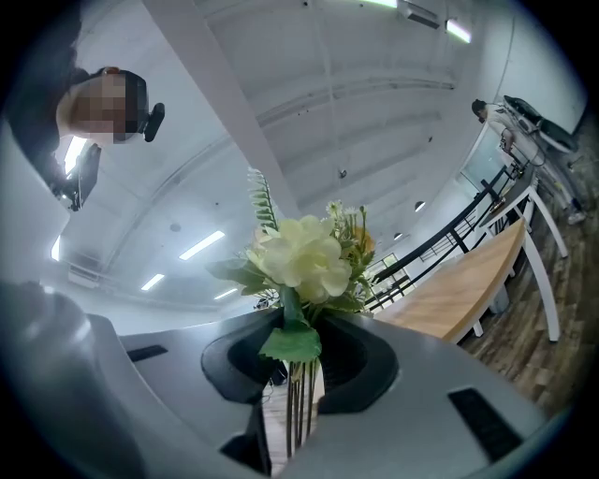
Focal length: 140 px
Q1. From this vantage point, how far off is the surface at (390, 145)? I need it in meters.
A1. The surface at (390, 145) sits about 3.17 m away.

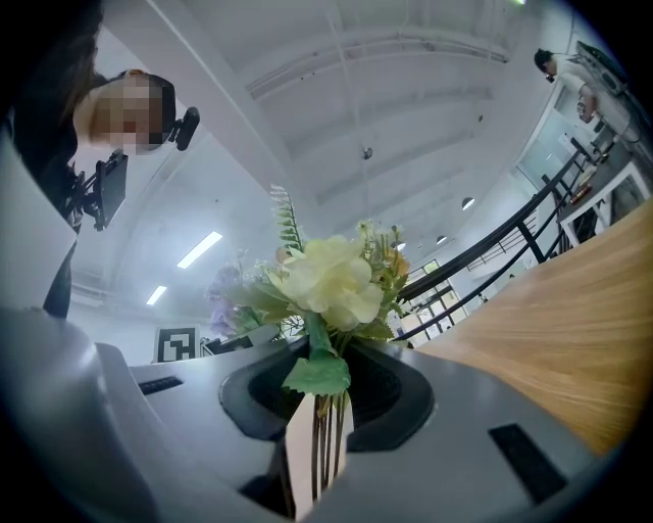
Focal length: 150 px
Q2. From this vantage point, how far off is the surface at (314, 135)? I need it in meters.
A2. The surface at (314, 135) sits about 2.08 m away.

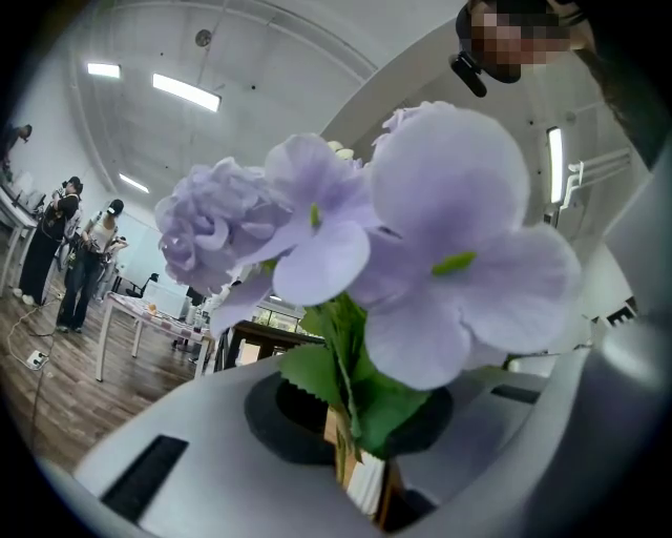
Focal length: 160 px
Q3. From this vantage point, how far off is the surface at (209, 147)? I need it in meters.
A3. The surface at (209, 147) sits about 2.08 m away.

